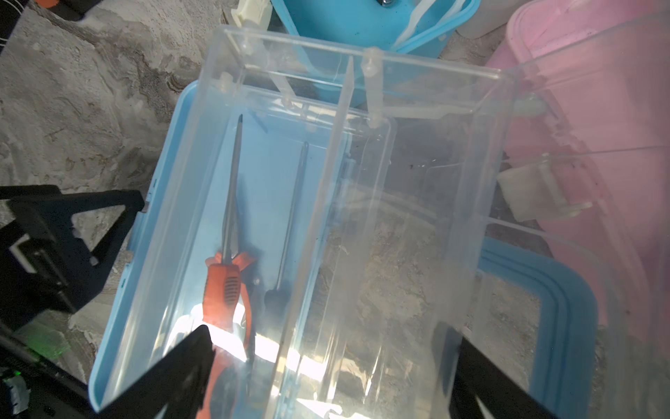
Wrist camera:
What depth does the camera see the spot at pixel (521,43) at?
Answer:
About 18.8 cm from the camera.
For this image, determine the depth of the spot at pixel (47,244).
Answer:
Approximately 13.6 cm.
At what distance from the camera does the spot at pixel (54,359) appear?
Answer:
Close to 26.0 cm.
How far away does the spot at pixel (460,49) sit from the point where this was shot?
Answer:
About 26.4 cm.
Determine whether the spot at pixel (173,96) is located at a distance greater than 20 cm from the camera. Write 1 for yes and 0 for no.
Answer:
1
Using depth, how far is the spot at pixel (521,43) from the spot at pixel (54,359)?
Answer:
Approximately 54.3 cm.
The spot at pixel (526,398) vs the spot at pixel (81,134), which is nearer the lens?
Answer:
That's the spot at pixel (526,398).
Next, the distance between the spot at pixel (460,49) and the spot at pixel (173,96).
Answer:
About 34.4 cm apart.
